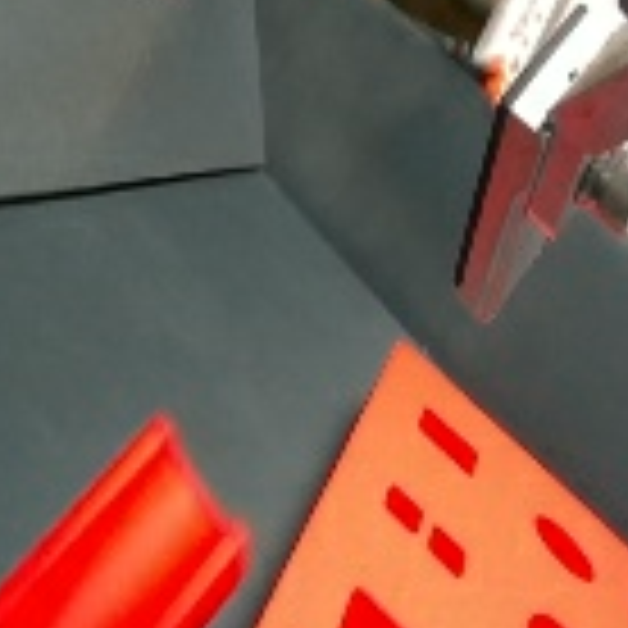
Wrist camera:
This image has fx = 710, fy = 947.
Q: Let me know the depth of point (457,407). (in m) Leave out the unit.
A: 0.438
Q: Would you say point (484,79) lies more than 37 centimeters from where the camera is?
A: yes
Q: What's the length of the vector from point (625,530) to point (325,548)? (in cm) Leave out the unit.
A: 30.6
